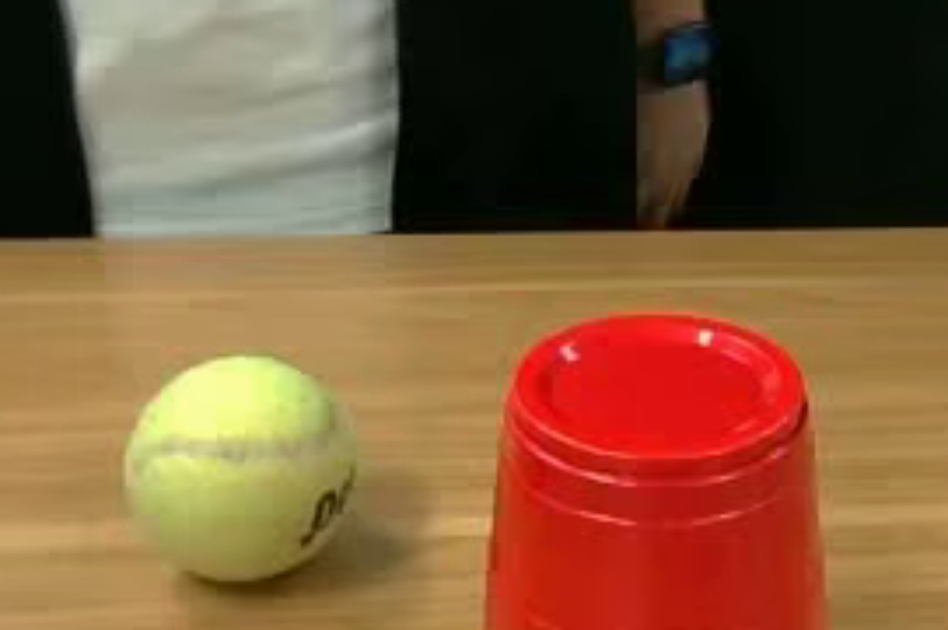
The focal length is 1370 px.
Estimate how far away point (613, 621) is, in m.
0.262
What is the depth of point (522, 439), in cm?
26.7
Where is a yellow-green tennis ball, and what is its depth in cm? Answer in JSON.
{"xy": [239, 453], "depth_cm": 36.9}
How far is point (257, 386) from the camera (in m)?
0.381
